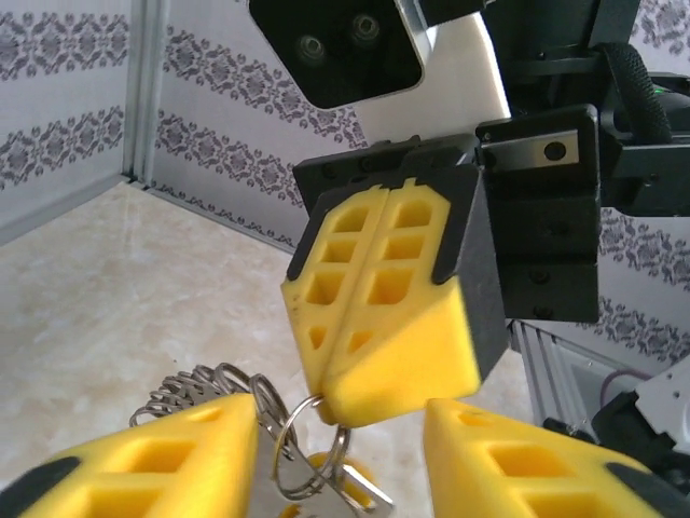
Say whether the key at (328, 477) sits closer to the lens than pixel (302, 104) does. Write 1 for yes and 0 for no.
1
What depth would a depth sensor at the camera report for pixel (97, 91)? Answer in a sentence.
The depth of pixel (97, 91) is 615 mm.
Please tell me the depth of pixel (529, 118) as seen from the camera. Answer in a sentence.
The range from the camera to pixel (529, 118) is 131 mm.
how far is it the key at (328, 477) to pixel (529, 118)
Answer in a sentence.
The distance separating the key at (328, 477) and pixel (529, 118) is roughly 119 mm.
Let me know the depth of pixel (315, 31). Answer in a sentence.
From the lens, pixel (315, 31) is about 119 mm away.
